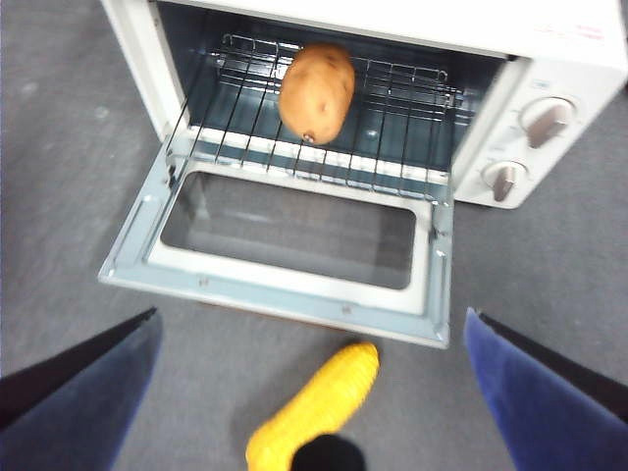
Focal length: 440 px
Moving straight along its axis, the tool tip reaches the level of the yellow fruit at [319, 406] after 145 mm.
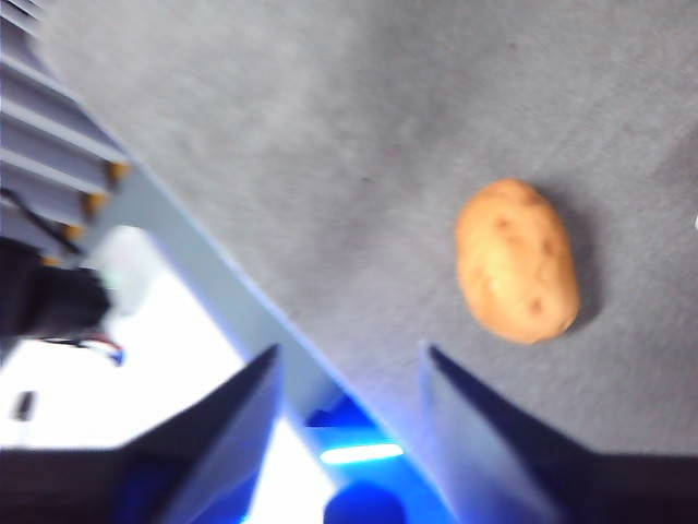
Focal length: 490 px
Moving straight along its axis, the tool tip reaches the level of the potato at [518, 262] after 129 mm.
